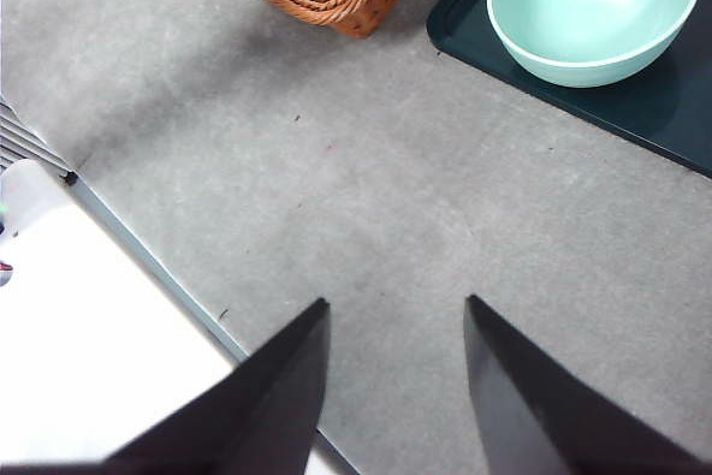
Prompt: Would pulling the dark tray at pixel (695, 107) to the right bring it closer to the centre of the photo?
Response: no

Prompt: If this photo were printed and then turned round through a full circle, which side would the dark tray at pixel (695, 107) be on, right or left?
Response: right

